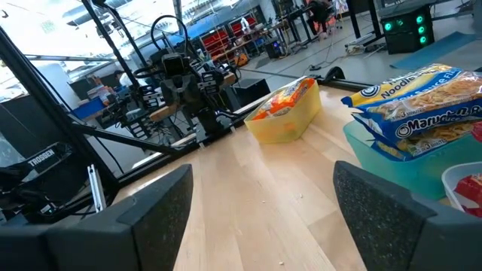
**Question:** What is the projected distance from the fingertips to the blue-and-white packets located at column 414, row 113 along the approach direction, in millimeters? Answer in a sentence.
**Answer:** Projected onto the approach axis, the distance from the fingertips to the blue-and-white packets located at column 414, row 113 comes to 156 mm.

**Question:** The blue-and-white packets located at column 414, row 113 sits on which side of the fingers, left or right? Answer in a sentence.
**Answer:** Relative to my fingers, the blue-and-white packets located at column 414, row 113 is on my right.

